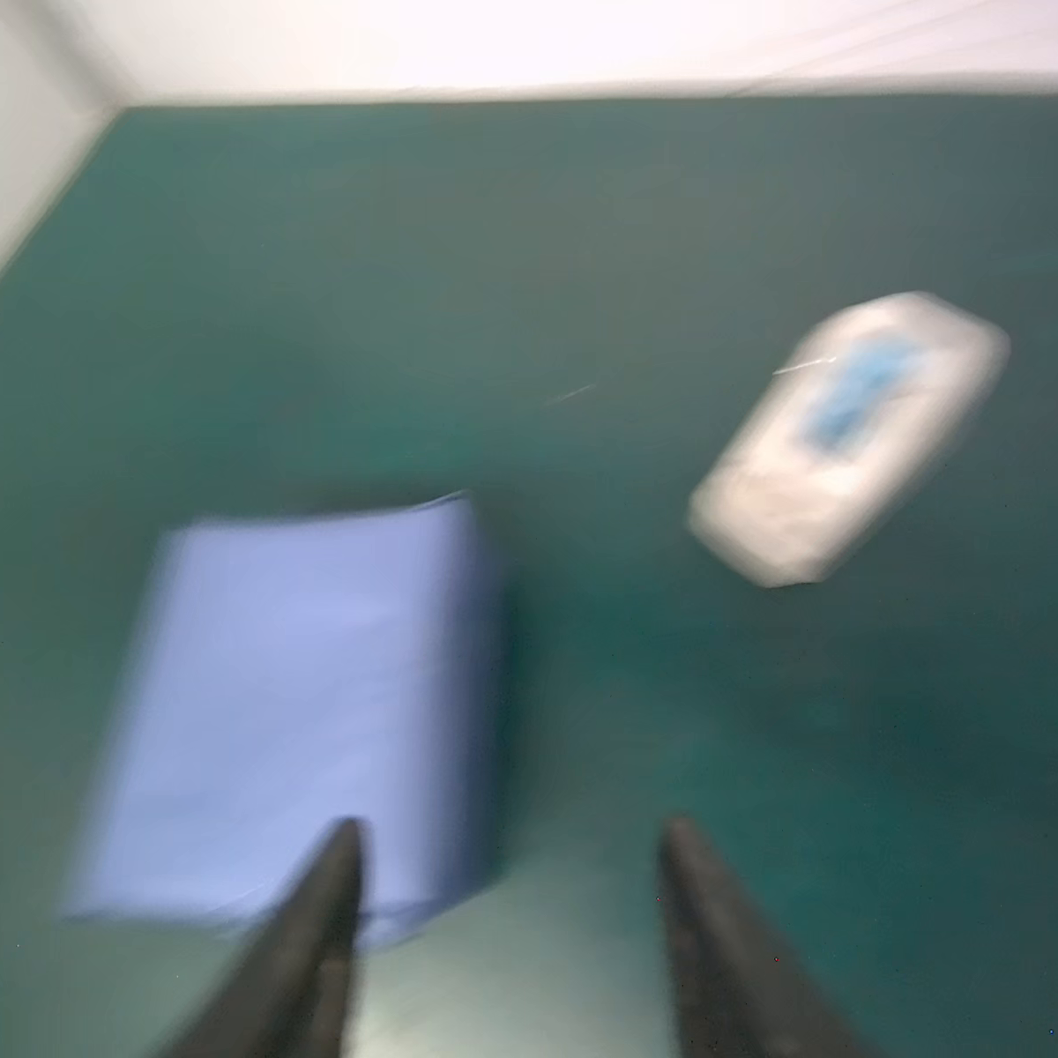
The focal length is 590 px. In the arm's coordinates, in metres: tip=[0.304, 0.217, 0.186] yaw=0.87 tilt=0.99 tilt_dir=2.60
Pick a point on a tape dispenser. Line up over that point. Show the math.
Tape dispenser: at (845, 439)
Going straight down, the gripper lands at: (599, 852)
Error right in the image ≈ 0.118 m
Error up in the image ≈ 0.141 m
Image right, in the arm's axes = (cos(yaw), sin(yaw)) = (cos(0.87), sin(0.87)) = (0.645, 0.764)
Image up, in the arm's axes = (-sin(yaw), cos(yaw)) = (-0.764, 0.645)
Move = error right × image right + error up × image up = 0.118 × (0.645, 0.764) + 0.141 × (-0.764, 0.645) = (-0.032, 0.181) m
New position = tip + move = (0.304, 0.217) + (-0.032, 0.181) = (0.272, 0.398) m
Length of the move = √((-0.032)² + 0.181²) = 0.184 m
Lined up to begin with (within 0.02 m)? 0.184 ≥ 0.02, so no
